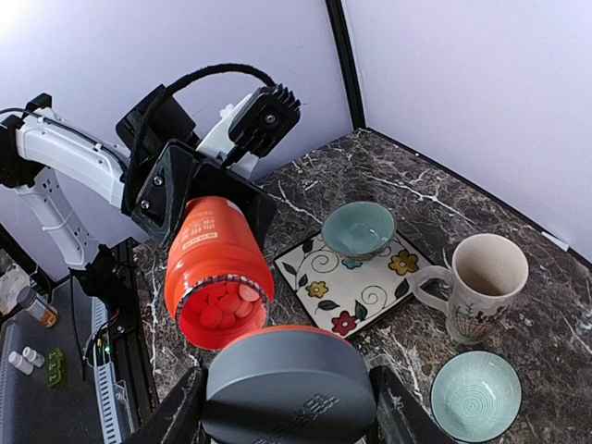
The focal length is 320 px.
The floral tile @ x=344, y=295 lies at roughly 0.479 metres from the camera.
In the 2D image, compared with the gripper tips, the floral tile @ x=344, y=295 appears higher.
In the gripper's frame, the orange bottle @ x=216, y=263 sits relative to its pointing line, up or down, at 0.019 metres up.
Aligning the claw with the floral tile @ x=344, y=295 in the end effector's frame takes 0.087 metres to the right and 0.221 metres down.
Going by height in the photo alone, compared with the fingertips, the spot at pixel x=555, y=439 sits lower.
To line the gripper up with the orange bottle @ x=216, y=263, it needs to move 0.029 metres to the left.
